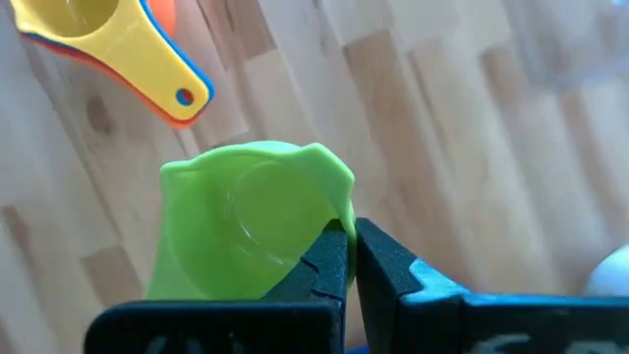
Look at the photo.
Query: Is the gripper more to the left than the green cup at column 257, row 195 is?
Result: No
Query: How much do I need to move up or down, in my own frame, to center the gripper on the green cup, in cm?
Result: Approximately 0.4 cm up.
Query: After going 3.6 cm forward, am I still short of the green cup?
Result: No
